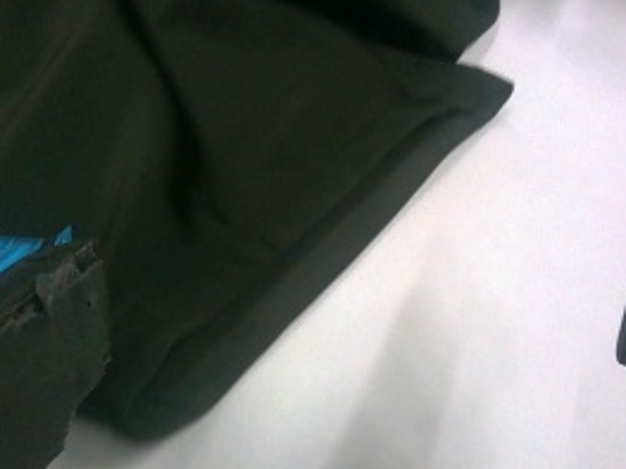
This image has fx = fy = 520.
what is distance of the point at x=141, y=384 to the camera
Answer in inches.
4.6
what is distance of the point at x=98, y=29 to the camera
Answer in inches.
7.1
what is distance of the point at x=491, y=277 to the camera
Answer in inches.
6.6
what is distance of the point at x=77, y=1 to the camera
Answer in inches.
7.4
